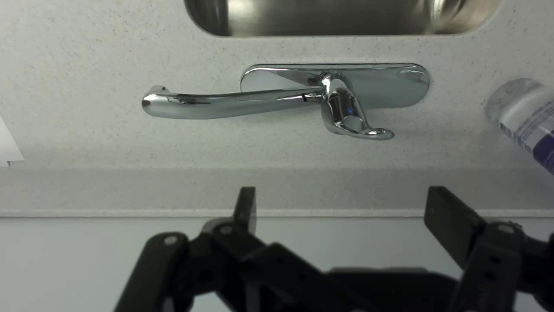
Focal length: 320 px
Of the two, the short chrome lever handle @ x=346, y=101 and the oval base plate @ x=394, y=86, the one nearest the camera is the short chrome lever handle.
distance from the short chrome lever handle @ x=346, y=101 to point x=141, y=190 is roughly three hundred twenty-three millimetres
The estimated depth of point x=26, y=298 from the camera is three hundred fifty-three millimetres.
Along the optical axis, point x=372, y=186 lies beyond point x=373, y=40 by seventy-one millimetres.
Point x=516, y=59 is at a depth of four hundred fourteen millimetres.
